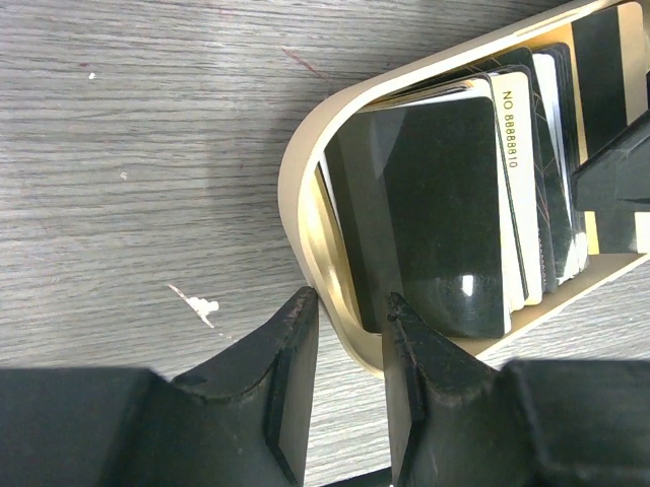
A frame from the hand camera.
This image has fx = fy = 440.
From the spot at (x=172, y=53), how far is the spot at (x=214, y=376) (centimetres)?
approximately 10.7 cm
Give me the range from the camera to the spot at (x=210, y=275). I need it in centimetres.
approximately 16.1 cm
closer one? the spot at (x=402, y=258) / the spot at (x=214, y=376)
the spot at (x=214, y=376)
Tell me the distance between the camera and the spot at (x=301, y=36). I need it in centimetres.
approximately 14.8 cm
The spot at (x=172, y=53) — depth (centimetres)?
approximately 13.9 cm
